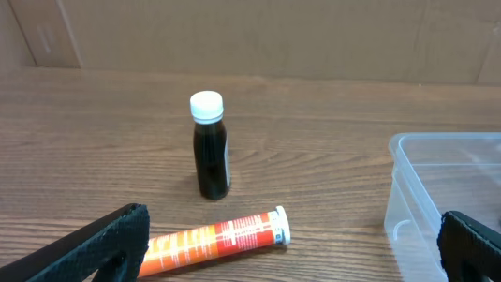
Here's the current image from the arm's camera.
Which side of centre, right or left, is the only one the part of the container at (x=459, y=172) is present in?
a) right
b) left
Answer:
a) right
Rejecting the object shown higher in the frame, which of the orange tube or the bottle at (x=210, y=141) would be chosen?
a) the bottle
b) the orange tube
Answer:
b) the orange tube
